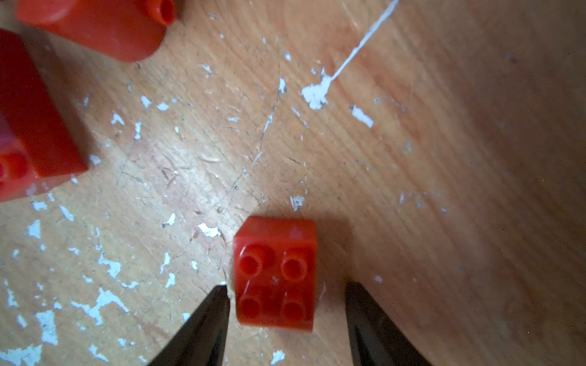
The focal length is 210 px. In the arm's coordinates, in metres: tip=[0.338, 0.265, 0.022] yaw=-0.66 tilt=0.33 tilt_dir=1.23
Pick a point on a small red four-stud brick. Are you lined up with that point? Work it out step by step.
Small red four-stud brick: at (275, 272)
Where the gripper would land: (289, 284)
Error right in the picture ≈ -0.003 m
Error up in the picture ≈ 0.020 m
Picture right, in the arm's axes = (cos(yaw), sin(yaw)) = (cos(-0.66), sin(-0.66)) = (0.790, -0.613)
Picture up, in the arm's axes = (-sin(yaw), cos(yaw)) = (0.613, 0.790)
Move = error right · picture right + error up · picture up = -0.003 · (0.790, -0.613) + 0.020 · (0.613, 0.790) = (0.010, 0.018) m
Target = tip + move = (0.338, 0.265) + (0.010, 0.018) = (0.348, 0.283) m
Length of the move = √(0.010² + 0.018²) = 0.021 m
Lined up (within 0.02 m)? 0.021 ≥ 0.02, so no
